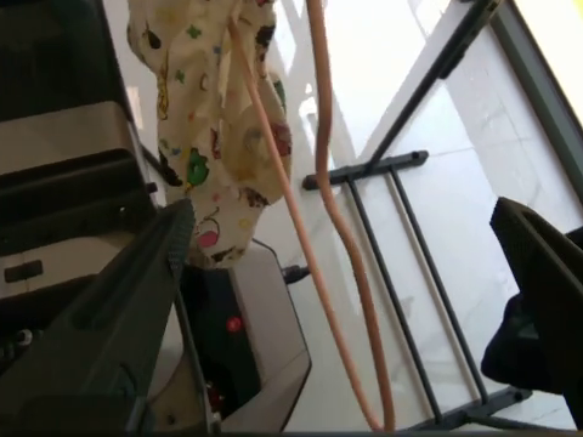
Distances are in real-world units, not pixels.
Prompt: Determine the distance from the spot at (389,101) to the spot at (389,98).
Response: 0.8cm.

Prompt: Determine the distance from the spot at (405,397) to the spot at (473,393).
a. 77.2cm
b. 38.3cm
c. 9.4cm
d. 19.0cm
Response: d.

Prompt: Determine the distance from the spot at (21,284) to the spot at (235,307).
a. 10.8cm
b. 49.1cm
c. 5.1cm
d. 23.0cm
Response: b.

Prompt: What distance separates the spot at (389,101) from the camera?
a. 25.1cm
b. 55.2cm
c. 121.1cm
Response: c.

